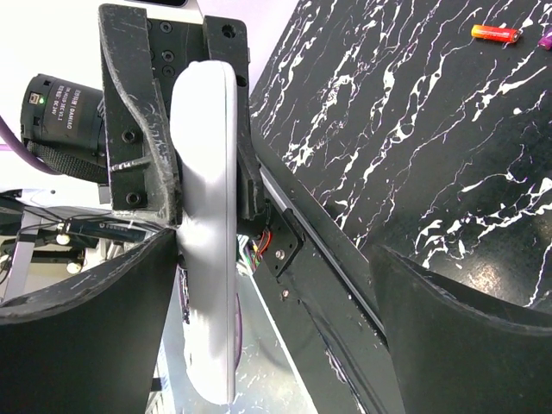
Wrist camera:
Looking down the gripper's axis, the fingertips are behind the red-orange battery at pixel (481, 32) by 25 centimeters.
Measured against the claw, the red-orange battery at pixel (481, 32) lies right.
